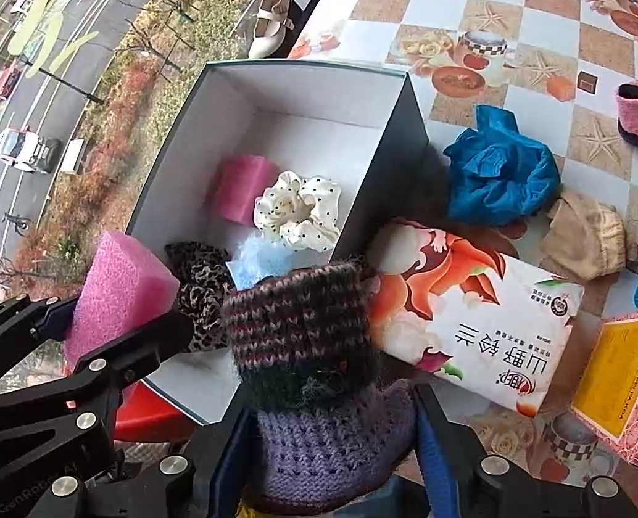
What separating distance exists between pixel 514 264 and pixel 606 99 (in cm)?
22.2

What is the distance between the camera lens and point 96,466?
92 millimetres

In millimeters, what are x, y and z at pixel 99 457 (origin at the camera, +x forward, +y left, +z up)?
(92, 70, -60)

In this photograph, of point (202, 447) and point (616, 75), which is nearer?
point (202, 447)

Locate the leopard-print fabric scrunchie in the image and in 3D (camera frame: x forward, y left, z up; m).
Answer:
[200,287], at (0.339, 0.109, -0.025)

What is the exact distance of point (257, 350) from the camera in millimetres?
94

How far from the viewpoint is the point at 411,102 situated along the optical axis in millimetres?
258

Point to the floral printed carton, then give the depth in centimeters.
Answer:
[472,317], 22.4 centimeters

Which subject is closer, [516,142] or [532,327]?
[532,327]

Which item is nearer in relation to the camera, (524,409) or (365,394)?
(365,394)

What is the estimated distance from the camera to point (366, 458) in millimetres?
85

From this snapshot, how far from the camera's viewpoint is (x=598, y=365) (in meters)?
0.200

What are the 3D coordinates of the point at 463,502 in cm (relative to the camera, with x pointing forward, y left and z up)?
(6.0, -2.9, -4.8)

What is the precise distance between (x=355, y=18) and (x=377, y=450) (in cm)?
46.2

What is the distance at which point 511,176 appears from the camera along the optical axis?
0.833ft

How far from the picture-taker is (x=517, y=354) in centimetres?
20.8

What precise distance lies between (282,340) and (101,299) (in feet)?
0.341

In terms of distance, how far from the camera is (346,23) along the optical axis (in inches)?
15.71

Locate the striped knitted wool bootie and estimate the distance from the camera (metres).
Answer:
(311, 365), 0.090 metres

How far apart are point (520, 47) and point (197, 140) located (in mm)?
343
